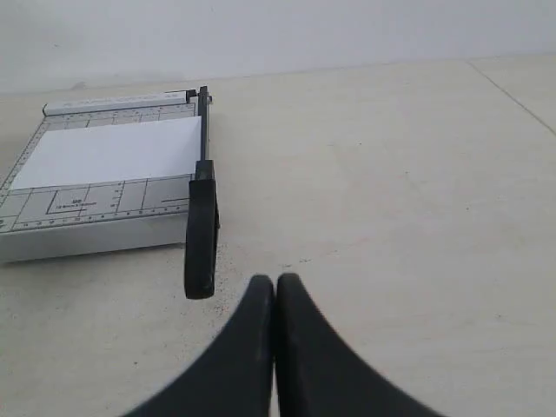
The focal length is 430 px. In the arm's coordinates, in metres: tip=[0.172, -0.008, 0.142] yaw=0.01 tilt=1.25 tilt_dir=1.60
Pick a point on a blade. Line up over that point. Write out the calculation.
Blade: pixel (201, 217)
Going straight down, the gripper lands: below the picture
Error right in the picture ≈ -0.055 m
Error up in the picture ≈ 0.144 m
Picture right, in the arm's axes = (cos(yaw), sin(yaw)) = (cos(0.01), sin(0.01)) = (1.000, 0.010)
Picture up, in the arm's axes = (-sin(yaw), cos(yaw)) = (-0.010, 1.000)
Move = error right * picture right + error up * picture up = -0.055 * (1.000, 0.010) + 0.144 * (-0.010, 1.000) = (-0.056, 0.143) m
Goal = tip + move = (0.172, -0.008) + (-0.056, 0.143) = (0.116, 0.135) m
Length of the move = sqrt((-0.056)^2 + 0.143^2) = 0.154 m
Lined up before the move (within 0.02 m)? 0.154 >= 0.02, so no
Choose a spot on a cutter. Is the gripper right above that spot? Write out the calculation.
Cutter: pixel (88, 204)
Going straight down, the gripper lands: below the picture
Error right in the picture ≈ -0.160 m
Error up in the picture ≈ 0.199 m
Picture right, in the arm's axes = (cos(yaw), sin(yaw)) = (cos(0.01), sin(0.01)) = (1.000, 0.010)
Picture up, in the arm's axes = (-sin(yaw), cos(yaw)) = (-0.010, 1.000)
Move = error right * picture right + error up * picture up = -0.160 * (1.000, 0.010) + 0.199 * (-0.010, 1.000) = (-0.162, 0.197) m
Goal = tip + move = (0.172, -0.008) + (-0.162, 0.197) = (0.010, 0.189) m
Length of the move = sqrt((-0.162)^2 + 0.197^2) = 0.255 m
Lined up (within 0.02 m)? 0.255 >= 0.02, so no
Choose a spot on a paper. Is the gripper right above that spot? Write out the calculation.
Paper: pixel (109, 152)
Going straight down, the gripper lands: below the picture
Error right in the picture ≈ -0.168 m
Error up in the picture ≈ 0.280 m
Picture right, in the arm's axes = (cos(yaw), sin(yaw)) = (cos(0.01), sin(0.01)) = (1.000, 0.010)
Picture up, in the arm's axes = (-sin(yaw), cos(yaw)) = (-0.010, 1.000)
Move = error right * picture right + error up * picture up = -0.168 * (1.000, 0.010) + 0.280 * (-0.010, 1.000) = (-0.171, 0.278) m
Goal = tip + move = (0.172, -0.008) + (-0.171, 0.278) = (0.001, 0.270) m
Length of the move = sqrt((-0.171)^2 + 0.278^2) = 0.326 m
Lined up (within 0.02 m)? 0.326 >= 0.02, so no
